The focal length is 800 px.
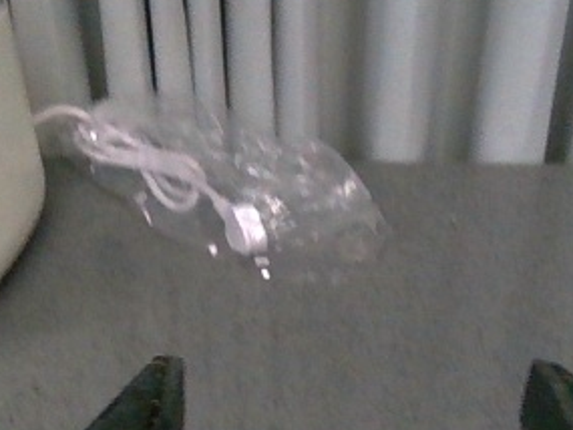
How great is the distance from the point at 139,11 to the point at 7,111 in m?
0.172

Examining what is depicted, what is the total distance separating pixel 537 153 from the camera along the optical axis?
666 millimetres

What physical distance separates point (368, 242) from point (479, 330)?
103 mm

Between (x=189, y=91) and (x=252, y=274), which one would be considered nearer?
(x=252, y=274)

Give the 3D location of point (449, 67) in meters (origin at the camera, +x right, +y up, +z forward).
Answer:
(0.134, 0.121, 0.658)

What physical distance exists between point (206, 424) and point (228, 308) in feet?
0.318

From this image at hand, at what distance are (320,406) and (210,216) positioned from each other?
18.9cm

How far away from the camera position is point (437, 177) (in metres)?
0.641

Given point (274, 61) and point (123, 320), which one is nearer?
point (123, 320)

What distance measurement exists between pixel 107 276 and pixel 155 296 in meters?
0.041

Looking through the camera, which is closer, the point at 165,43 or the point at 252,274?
the point at 252,274

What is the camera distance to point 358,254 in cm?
54.6

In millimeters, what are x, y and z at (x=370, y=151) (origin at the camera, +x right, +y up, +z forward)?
(71, 54, 681)

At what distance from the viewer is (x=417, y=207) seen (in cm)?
60.0

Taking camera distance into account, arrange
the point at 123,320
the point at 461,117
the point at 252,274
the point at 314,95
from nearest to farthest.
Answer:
the point at 123,320 < the point at 252,274 < the point at 314,95 < the point at 461,117

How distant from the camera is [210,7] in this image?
1.951 feet

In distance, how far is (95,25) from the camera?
628 mm

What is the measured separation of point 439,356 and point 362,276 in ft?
0.288

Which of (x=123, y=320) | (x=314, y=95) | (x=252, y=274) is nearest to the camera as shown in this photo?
(x=123, y=320)

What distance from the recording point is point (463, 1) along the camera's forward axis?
0.628m

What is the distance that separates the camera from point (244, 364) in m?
0.452

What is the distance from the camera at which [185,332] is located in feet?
1.561

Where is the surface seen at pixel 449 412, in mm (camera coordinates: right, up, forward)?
(85, -104, 421)
